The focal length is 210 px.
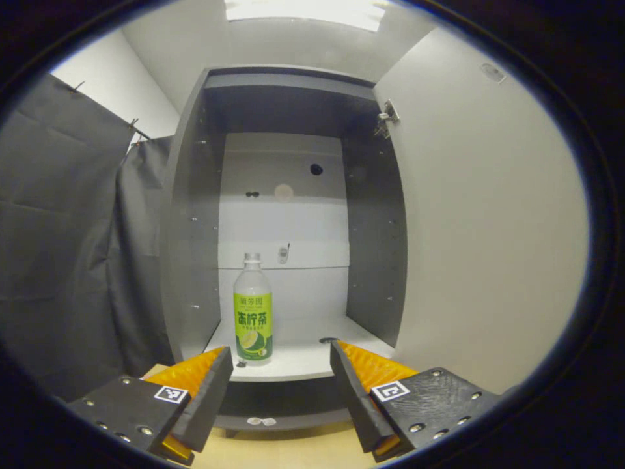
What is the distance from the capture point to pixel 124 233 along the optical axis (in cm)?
70.1

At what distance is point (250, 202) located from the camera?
1.776ft

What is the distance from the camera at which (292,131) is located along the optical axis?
577mm

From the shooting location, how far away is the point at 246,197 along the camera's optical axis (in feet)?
1.770

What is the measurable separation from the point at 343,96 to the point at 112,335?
1336 millimetres

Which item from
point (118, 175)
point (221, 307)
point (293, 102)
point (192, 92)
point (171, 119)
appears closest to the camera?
point (192, 92)

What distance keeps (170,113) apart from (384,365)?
2.999 m

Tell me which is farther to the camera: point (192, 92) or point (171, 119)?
point (171, 119)

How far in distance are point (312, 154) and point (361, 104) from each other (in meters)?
0.256

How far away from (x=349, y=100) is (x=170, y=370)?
1.821ft

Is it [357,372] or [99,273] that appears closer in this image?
[357,372]

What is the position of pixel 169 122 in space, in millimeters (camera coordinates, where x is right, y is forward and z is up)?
(-1640, 1733, 1582)

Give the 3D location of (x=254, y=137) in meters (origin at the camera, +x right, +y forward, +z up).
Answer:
(-0.165, 0.562, 0.342)

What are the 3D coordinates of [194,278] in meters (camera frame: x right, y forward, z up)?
(-0.208, 0.324, -0.092)

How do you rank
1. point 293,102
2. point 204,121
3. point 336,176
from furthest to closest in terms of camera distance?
point 336,176 > point 293,102 > point 204,121

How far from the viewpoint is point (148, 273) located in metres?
0.712

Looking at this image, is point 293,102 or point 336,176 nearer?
point 293,102

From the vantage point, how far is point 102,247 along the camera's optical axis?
599 millimetres

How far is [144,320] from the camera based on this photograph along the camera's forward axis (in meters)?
0.659

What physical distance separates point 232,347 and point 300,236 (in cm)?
36.1

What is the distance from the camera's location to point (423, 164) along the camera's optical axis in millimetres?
278

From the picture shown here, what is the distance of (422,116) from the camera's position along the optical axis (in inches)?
9.87

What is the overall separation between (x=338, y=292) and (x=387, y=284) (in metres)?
0.219
